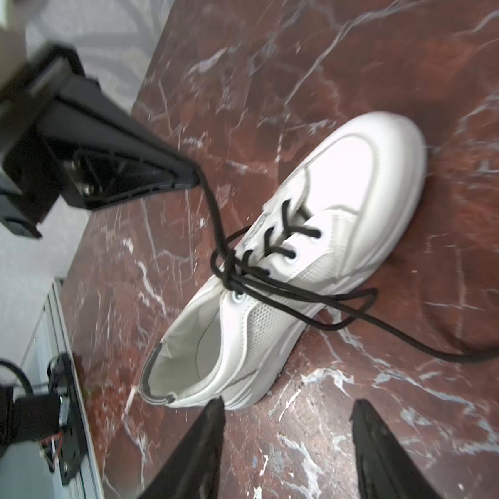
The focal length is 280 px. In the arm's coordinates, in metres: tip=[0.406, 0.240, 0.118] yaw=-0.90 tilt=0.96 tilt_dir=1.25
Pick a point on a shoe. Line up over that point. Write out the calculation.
Shoe: at (329, 227)
Spot straight below the gripper: (388, 377)
Gap right in the picture ~ -0.008 m
Gap up in the picture ~ 0.080 m
Picture right, in the arm's axes = (cos(yaw), sin(yaw)) = (cos(-0.90), sin(-0.90)) = (0.622, -0.783)
Picture up, in the arm's axes = (-sin(yaw), cos(yaw)) = (0.783, 0.622)
Move = gap right * picture right + gap up * picture up = -0.008 * (0.622, -0.783) + 0.080 * (0.783, 0.622) = (0.058, 0.056) m
Target = tip + move = (0.406, 0.240) + (0.058, 0.056) = (0.464, 0.296) m
Length of the move = sqrt(0.058**2 + 0.056**2) = 0.081 m
Lined up to begin with (within 0.02 m)? 0.081 >= 0.02, so no
